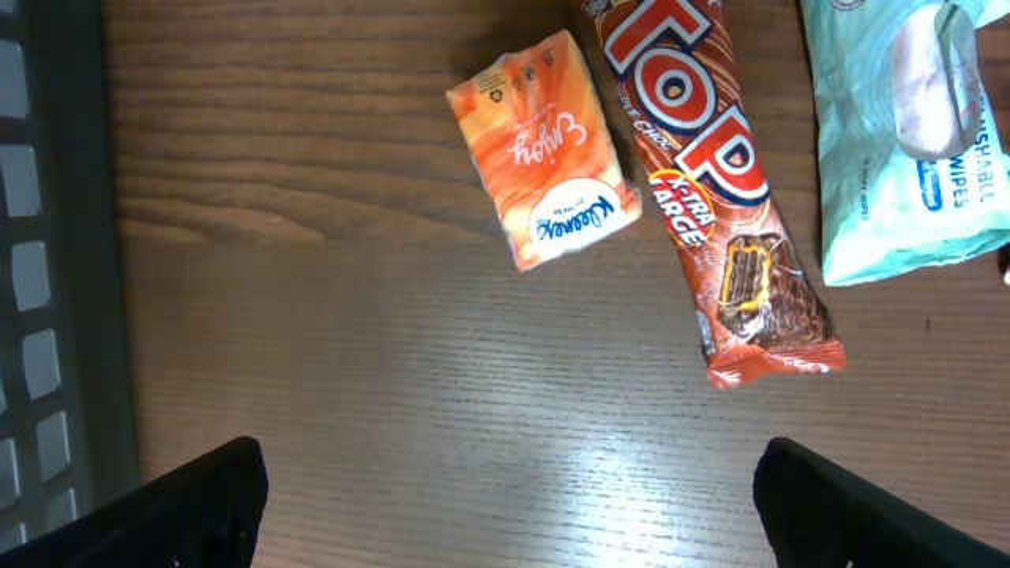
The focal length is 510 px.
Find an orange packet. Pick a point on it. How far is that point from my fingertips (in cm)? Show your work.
Where the fingertips would meet: pixel (503, 466), depth ≈ 9.5 cm
Orange packet: pixel (527, 111), depth ≈ 18.3 cm
Forward = object depth − fingertip depth = 18.3 − 9.5 = 8.8 cm
Right of the fingertips ≈ 0.8 cm
Down from the fingertips ≈ -9.6 cm
Total distance = √(forward² + right² + down²) = √(8.8² + 0.8² + (-9.6)²) = 13.0 cm
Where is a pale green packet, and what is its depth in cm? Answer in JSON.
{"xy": [912, 212], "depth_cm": 16.5}
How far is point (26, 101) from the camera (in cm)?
18.9
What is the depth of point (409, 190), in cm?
22.4
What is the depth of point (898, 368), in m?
0.210
